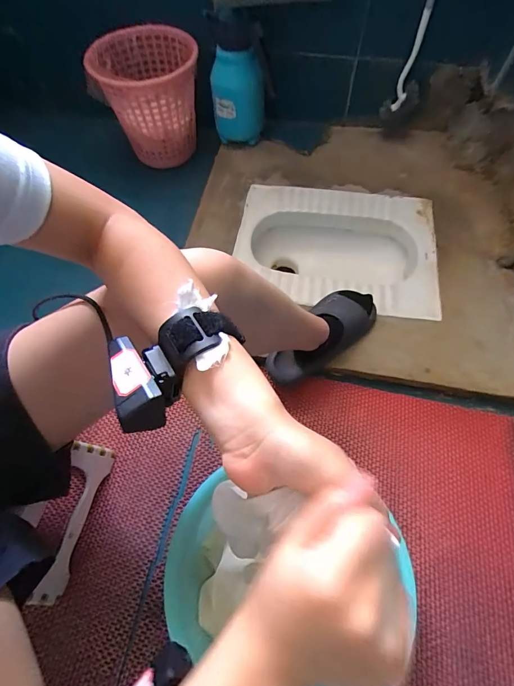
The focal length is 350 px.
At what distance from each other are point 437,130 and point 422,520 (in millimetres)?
1059

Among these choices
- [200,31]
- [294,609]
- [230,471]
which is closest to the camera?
[294,609]

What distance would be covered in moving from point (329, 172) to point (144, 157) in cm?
54.9

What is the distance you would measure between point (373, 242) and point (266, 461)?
864 mm

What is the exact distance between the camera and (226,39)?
0.899 metres

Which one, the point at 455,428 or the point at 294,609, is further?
the point at 455,428

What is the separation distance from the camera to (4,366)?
37.2cm

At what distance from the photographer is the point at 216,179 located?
1016mm

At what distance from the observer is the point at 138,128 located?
0.963 m

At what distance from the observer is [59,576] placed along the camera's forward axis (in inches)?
21.59

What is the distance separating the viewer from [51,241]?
0.269 meters

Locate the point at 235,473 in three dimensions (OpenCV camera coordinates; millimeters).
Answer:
(-14, 82, 222)

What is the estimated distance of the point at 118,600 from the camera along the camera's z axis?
581mm

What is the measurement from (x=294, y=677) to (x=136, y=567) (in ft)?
1.751

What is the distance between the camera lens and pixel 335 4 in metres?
0.798

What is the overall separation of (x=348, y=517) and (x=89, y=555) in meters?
0.614

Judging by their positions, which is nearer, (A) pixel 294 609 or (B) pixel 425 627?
(A) pixel 294 609

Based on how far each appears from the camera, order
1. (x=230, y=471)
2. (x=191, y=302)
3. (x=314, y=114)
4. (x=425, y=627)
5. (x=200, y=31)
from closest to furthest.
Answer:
1. (x=230, y=471)
2. (x=191, y=302)
3. (x=425, y=627)
4. (x=200, y=31)
5. (x=314, y=114)

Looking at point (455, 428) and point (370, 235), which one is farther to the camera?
point (370, 235)

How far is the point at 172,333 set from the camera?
0.241m

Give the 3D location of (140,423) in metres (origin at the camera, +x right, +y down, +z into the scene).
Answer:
(-0.078, 0.053, 0.236)

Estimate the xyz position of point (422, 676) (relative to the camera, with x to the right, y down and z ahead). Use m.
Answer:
(0.245, 0.492, 0.523)

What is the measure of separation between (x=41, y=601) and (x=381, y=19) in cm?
133.8
